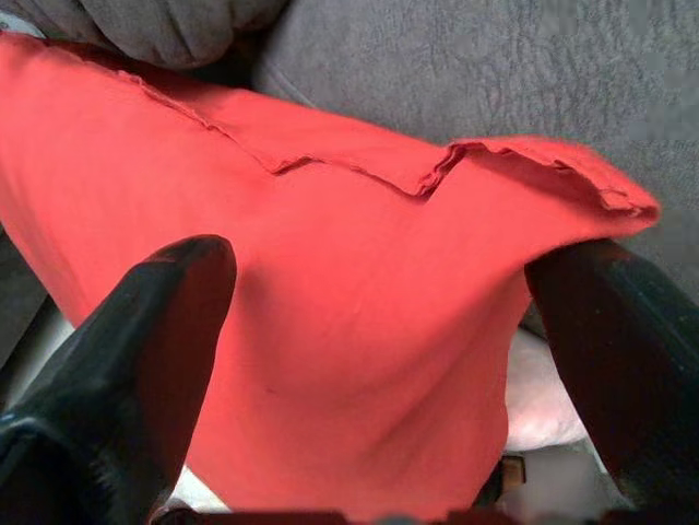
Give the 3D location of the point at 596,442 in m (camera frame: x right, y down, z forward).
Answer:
(0.042, 0.032, 0.074)

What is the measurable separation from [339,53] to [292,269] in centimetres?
10.3

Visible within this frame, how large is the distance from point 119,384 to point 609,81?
0.132 meters

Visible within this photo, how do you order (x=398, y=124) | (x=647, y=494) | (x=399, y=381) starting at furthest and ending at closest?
(x=398, y=124) > (x=399, y=381) > (x=647, y=494)

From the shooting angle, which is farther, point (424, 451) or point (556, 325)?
point (424, 451)

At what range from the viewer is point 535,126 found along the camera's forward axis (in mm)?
128

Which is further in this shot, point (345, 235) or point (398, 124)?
point (398, 124)

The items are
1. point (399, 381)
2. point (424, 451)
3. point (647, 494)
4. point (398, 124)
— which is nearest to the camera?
point (647, 494)

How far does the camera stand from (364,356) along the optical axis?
0.328ft

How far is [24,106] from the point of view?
20.6cm

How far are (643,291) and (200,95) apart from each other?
0.184 metres

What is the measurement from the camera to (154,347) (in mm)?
65

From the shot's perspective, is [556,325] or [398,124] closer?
[556,325]

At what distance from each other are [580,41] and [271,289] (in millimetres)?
106

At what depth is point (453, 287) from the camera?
0.087 meters

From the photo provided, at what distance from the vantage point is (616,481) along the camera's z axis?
0.230ft

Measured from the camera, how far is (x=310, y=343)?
106 mm

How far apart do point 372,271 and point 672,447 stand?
0.061 m

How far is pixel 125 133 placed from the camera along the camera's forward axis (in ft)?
0.566

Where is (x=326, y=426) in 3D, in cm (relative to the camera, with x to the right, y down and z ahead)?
(-0.6, 4.3, 11.2)

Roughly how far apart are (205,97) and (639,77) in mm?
160

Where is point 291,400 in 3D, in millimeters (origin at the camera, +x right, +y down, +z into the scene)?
(-15, 37, 113)

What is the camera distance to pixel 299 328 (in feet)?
0.353
